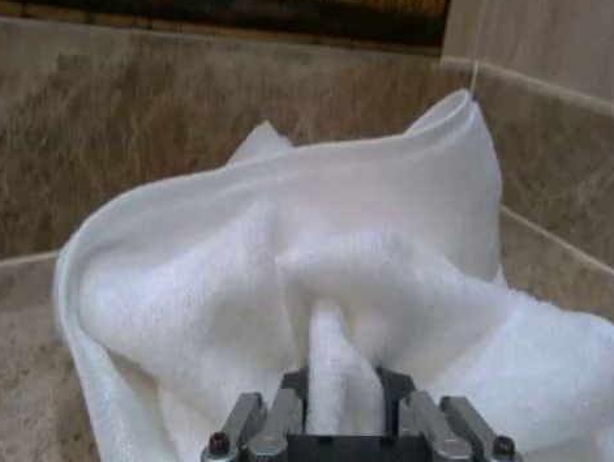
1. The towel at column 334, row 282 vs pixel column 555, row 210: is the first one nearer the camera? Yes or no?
yes
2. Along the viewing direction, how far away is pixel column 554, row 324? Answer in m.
Approximately 0.188 meters.
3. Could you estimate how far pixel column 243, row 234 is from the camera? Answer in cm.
It's roughly 19.1 centimeters from the lens.
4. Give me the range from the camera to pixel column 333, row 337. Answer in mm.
Close to 177 millimeters.
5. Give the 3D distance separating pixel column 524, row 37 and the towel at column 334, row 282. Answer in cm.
Straight line: 39.9 centimeters.
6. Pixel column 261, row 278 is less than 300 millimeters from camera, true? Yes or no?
yes
